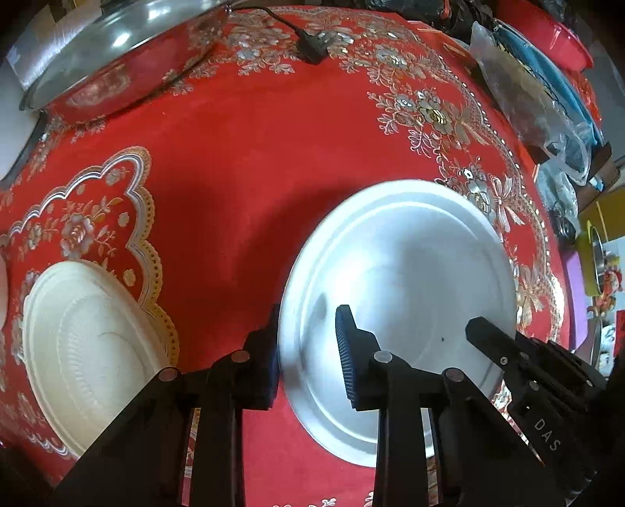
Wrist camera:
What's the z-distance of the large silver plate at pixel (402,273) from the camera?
~15.2 cm
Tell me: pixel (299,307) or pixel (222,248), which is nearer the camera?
Pixel (299,307)
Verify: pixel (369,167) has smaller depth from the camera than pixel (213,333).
No
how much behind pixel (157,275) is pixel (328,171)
~3.3 cm
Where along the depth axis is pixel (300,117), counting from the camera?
~17.8 cm
